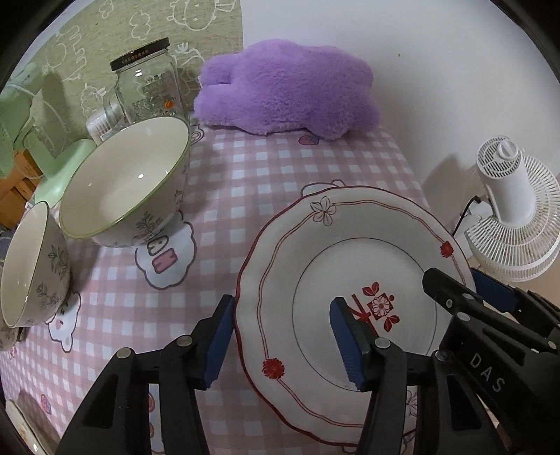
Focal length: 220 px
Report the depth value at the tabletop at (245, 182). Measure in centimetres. I'd say 19.4 cm.
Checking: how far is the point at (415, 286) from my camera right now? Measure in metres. Close to 0.142 m.
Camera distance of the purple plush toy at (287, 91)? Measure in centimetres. Looks like 18.3 cm.
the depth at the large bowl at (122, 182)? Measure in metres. 0.154 m or so.
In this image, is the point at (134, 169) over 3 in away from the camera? yes
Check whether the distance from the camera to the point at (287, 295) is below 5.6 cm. no
